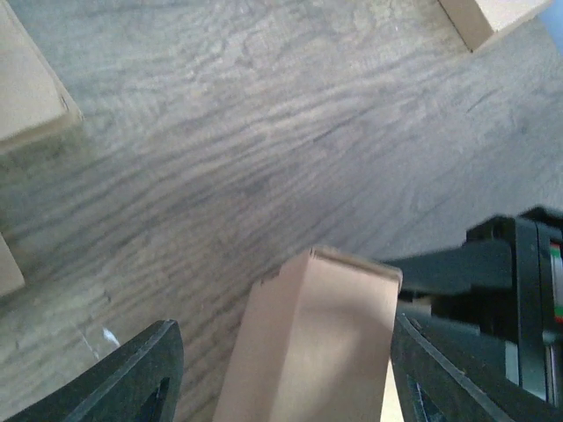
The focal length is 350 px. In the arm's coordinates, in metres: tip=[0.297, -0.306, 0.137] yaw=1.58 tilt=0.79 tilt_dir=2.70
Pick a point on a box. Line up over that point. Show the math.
Box: pixel (310, 360)
Going straight down, the gripper lands at: (277, 337)
Error right in the image ≈ 0.009 m
Error up in the image ≈ -0.006 m
Image right, in the arm's axes = (cos(yaw), sin(yaw)) = (cos(1.58), sin(1.58)) = (-0.009, 1.000)
Image up, in the arm's axes = (-sin(yaw), cos(yaw)) = (-1.000, -0.009)
Move = error right · image right + error up · image up = 0.009 · (-0.009, 1.000) + (-0.006) · (-1.000, -0.009) = (0.006, 0.009) m
New position = tip + move = (0.297, -0.306) + (0.006, 0.009) = (0.303, -0.297) m
Distance to move = √(0.006² + 0.009²) = 0.011 m
Lined up before moving (within 0.02 m)? 0.011 < 0.02, so yes
